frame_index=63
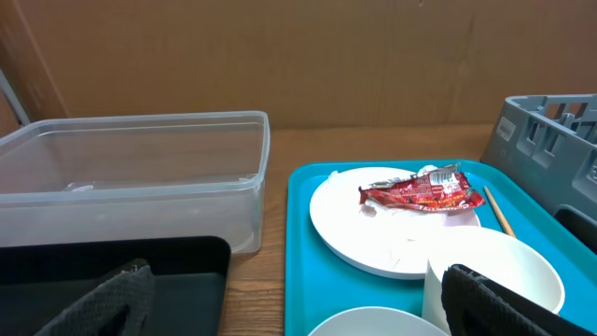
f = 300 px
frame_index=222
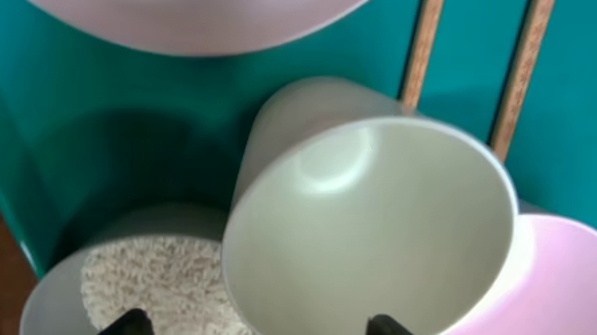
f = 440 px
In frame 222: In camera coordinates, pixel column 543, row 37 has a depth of 0.182 meters.
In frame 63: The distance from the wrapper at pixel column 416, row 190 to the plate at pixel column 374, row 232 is 0.068 meters.
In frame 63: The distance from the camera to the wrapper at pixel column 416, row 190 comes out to 0.346 meters.
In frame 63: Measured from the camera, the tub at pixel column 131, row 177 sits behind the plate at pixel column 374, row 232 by 0.097 meters.
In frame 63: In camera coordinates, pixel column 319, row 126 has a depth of 0.622 meters.
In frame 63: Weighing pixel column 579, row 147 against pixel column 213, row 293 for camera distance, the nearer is pixel column 213, row 293.
